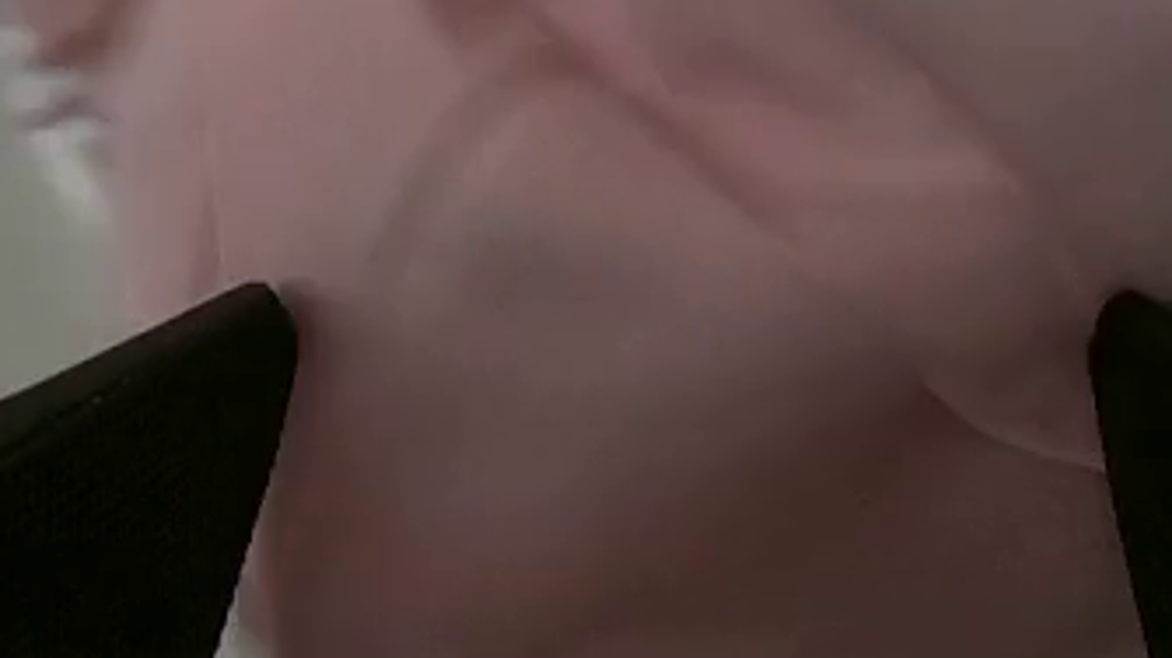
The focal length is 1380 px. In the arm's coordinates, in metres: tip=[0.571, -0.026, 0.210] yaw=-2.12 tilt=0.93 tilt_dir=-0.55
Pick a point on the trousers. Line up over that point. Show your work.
Trousers: pixel (778, 187)
Spot straight below the gripper: (684, 323)
Gap right in the image ≈ 0.009 m
Gap up in the image ≈ 0.015 m
Image right, in the arm's axes = (cos(yaw), sin(yaw)) = (cos(-2.12), sin(-2.12)) = (-0.522, -0.853)
Image up, in the arm's axes = (-sin(yaw), cos(yaw)) = (0.853, -0.522)
Move = gap right × image right + gap up × image up = 0.009 × (-0.522, -0.853) + 0.015 × (0.853, -0.522) = (0.008, -0.016) m
Target = tip + move = (0.571, -0.026) + (0.008, -0.016) = (0.579, -0.042) m
Distance to move = √(0.008² + (-0.016)²) = 0.018 m
Already lined up (within 0.02 m)? 0.018 < 0.02, so yes
